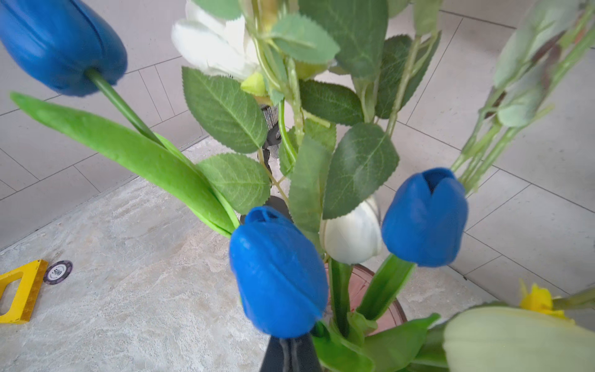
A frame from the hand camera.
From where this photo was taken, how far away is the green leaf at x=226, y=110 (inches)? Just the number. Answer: 5
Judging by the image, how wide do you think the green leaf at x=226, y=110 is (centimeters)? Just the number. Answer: 3
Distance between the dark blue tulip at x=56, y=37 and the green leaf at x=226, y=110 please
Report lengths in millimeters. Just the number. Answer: 66
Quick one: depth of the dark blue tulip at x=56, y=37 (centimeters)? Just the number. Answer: 7
